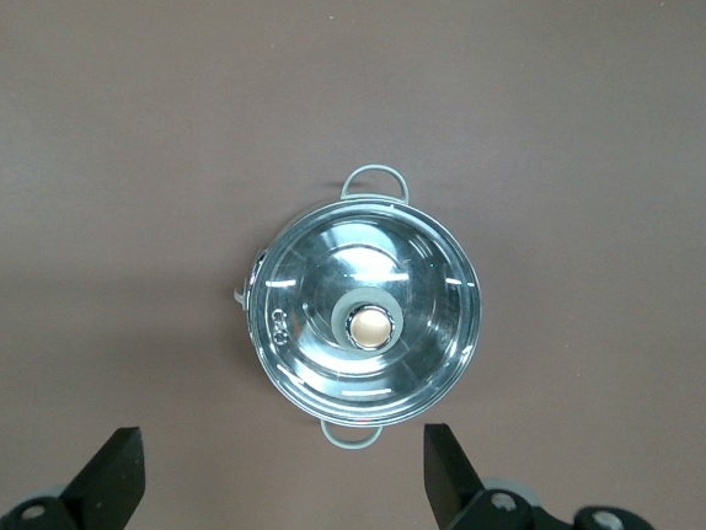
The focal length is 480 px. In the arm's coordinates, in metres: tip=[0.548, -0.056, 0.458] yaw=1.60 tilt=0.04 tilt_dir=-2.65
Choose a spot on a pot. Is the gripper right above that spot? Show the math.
Pot: pixel (359, 301)
Spot straight below the gripper: (310, 282)
Error right in the image ≈ 0.051 m
Error up in the image ≈ -0.003 m
Image right, in the arm's axes = (cos(yaw), sin(yaw)) = (cos(1.60), sin(1.60)) = (-0.029, 1.000)
Image up, in the arm's axes = (-sin(yaw), cos(yaw)) = (-1.000, -0.029)
Move = error right · image right + error up · image up = 0.051 · (-0.029, 1.000) + (-0.003) · (-1.000, -0.029) = (0.002, 0.051) m
New position = tip + move = (0.548, -0.056) + (0.002, 0.051) = (0.550, -0.005) m
Distance to move = √(0.002² + 0.051²) = 0.051 m
Lined up (within 0.02 m)? 0.051 ≥ 0.02, so no
